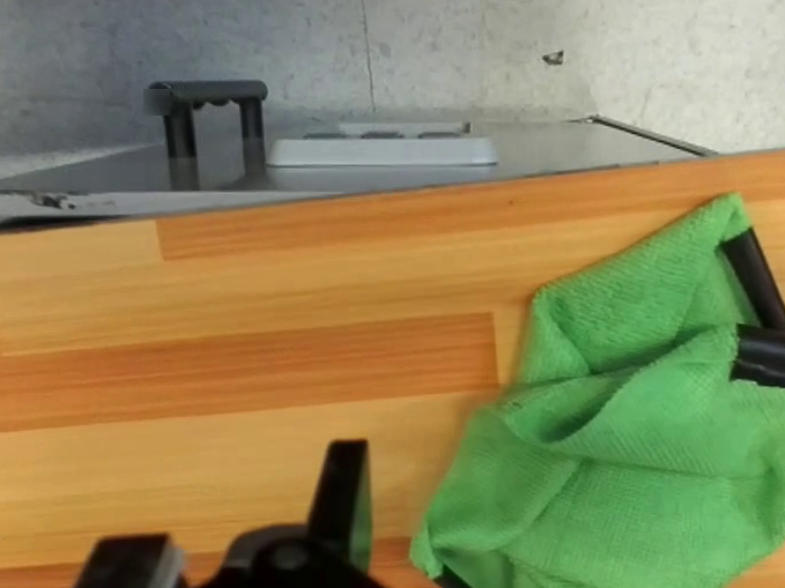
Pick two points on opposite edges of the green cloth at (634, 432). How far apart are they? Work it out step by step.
Physical size ~ 13.2 cm
Edges: (523, 334), (772, 554)
Size in the image = sqrt((772 - 523)**2 + (554 - 334)**2) = 332 px
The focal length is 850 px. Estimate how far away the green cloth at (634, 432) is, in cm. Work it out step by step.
Distance = focal length * physical size / size in the image = 850 * 13.2 / 332 = 33.8 cm
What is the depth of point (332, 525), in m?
0.13
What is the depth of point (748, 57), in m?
0.86
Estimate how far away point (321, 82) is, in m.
0.85
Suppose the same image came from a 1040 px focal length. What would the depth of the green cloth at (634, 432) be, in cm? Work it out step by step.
Distance = focal length * physical size / size in the image = 1040 * 13.2 / 332 = 41.3 cm
